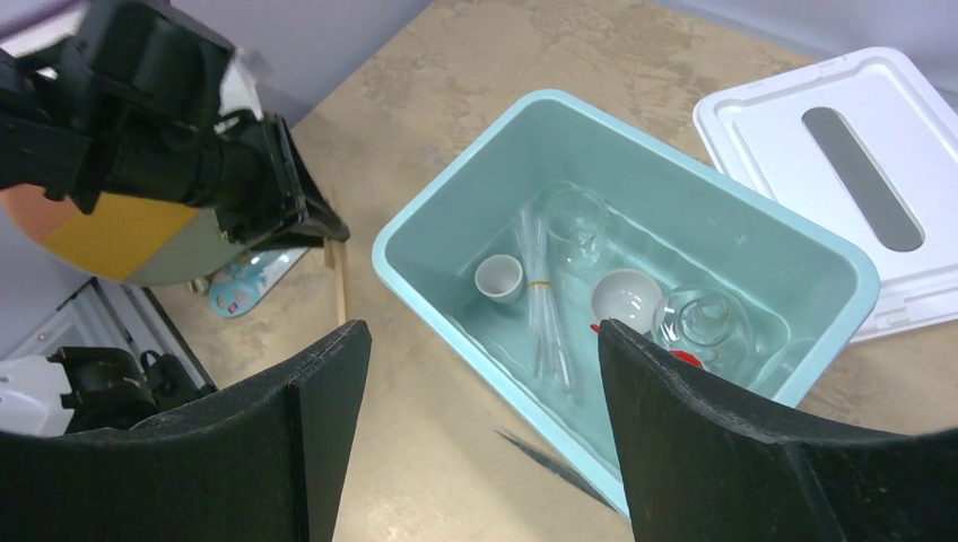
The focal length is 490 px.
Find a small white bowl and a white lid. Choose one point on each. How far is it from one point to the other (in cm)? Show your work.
Small white bowl: pixel (501, 268), depth: about 47.3 cm
White lid: pixel (879, 124), depth: about 46.7 cm
Gap in the image plane: about 39.0 cm
Depth gap = 47.3 - 46.7 = 0.6 cm
Straight-line distance = sqrt(gap in the image plane^2 + depth gap^2) = sqrt(39.0^2 + 0.6^2) = 39.0 cm
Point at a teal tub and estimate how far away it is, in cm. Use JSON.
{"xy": [696, 230], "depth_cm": 39.0}
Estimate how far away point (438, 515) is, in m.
0.425
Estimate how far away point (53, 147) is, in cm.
26.0
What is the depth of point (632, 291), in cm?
44.8
